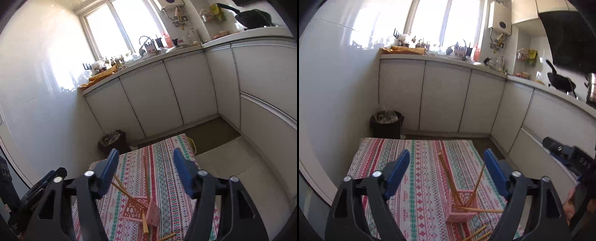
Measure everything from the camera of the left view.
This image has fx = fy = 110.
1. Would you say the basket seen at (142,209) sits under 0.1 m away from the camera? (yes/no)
No.
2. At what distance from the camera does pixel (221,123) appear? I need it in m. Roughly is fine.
0.96 m.
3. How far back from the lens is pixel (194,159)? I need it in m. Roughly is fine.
0.43 m.
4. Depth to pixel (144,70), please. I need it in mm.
875 mm.
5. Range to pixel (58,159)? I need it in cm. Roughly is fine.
51 cm.
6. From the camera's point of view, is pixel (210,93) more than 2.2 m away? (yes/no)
No.
